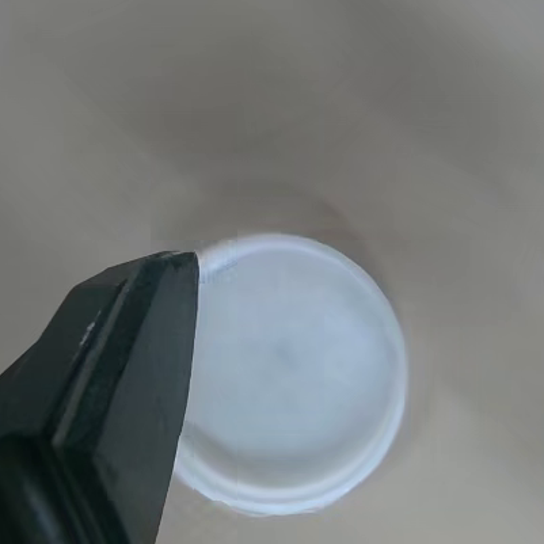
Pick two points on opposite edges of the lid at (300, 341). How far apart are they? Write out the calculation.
Physical size ≈ 6.9 cm
Edges: (280, 514), (312, 240)
Size in pixels = √((312 − 280)² + (514 − 240)²) = 276 px
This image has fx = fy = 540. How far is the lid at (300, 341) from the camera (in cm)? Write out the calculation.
Distance = focal length × physical size / size in pixels = 540 × 6.9 / 276 = 13.5 cm
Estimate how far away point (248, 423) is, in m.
0.14
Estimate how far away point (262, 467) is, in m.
0.13
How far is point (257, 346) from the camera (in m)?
0.14
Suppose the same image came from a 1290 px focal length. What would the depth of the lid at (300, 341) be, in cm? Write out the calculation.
Distance = focal length × physical size / size in pixels = 1290 × 6.9 / 276 = 32.2 cm
